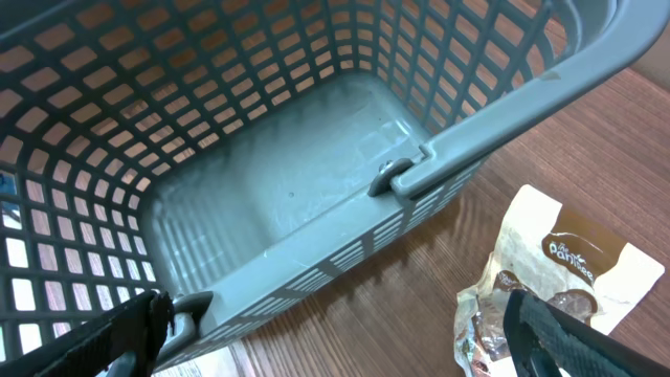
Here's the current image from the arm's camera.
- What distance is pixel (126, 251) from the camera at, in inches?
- 14.3 inches
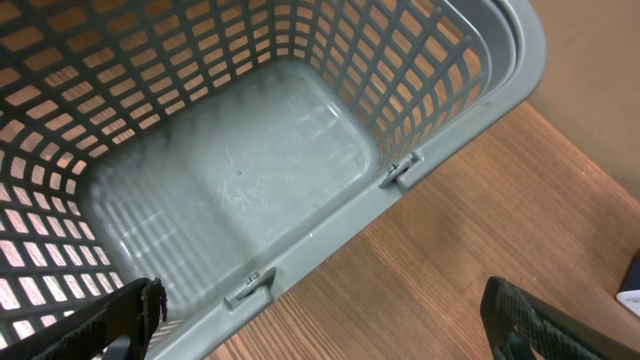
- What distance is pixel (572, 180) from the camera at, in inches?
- 20.4 inches
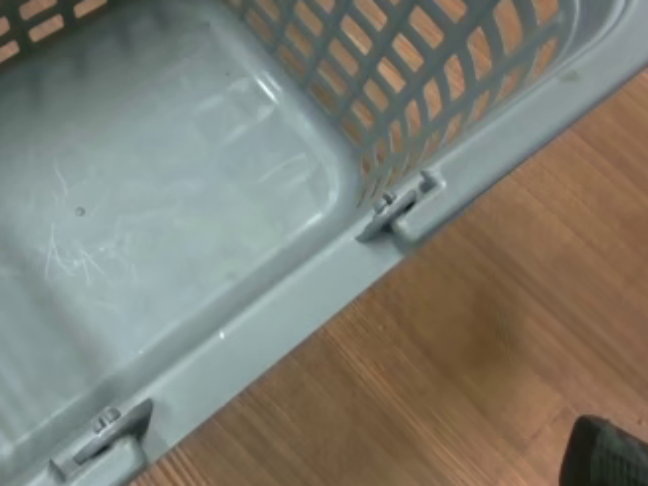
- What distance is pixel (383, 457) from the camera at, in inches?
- 17.4 inches
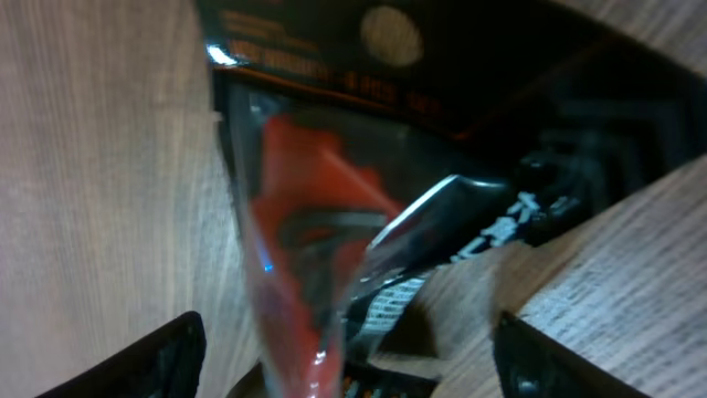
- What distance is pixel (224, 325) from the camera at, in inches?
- 5.1 inches
